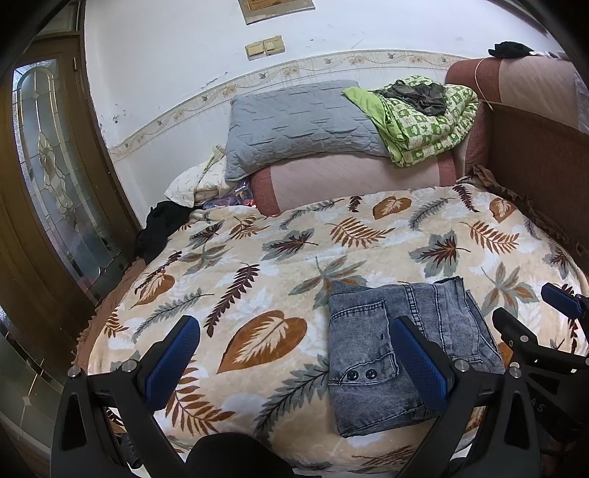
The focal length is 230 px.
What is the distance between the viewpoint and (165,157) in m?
1.026

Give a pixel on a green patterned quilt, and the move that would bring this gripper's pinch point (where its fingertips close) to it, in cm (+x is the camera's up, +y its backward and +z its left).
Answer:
(423, 118), offset (47.1, -41.3, -42.1)

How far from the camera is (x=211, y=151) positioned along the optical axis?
1.007 meters

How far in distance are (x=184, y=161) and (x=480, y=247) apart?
1.302 m

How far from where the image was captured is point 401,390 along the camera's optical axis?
0.683 feet

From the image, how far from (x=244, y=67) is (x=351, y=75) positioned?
0.491m

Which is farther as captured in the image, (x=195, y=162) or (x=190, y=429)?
(x=195, y=162)

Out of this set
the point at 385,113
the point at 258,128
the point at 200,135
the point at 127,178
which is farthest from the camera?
the point at 127,178

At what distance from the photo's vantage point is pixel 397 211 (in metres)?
0.617

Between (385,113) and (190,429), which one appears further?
(385,113)

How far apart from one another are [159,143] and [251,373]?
1237 mm

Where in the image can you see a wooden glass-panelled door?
[48,184]

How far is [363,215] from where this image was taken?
65.2cm

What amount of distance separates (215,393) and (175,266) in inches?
17.42

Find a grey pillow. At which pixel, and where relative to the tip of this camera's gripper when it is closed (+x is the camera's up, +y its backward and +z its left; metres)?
(295, 125), offset (0.483, -0.574, -0.006)

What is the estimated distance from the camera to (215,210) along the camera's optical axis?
843 millimetres

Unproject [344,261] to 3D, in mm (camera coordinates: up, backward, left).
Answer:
(-19, -502, -116)

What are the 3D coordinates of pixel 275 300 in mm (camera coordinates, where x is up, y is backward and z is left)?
(-96, -452, 36)

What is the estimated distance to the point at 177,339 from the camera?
0.085 meters

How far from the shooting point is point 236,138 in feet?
2.488

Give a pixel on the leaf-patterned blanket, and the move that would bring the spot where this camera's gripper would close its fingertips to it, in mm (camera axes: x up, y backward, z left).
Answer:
[258, 279], offset (-27, -387, 81)
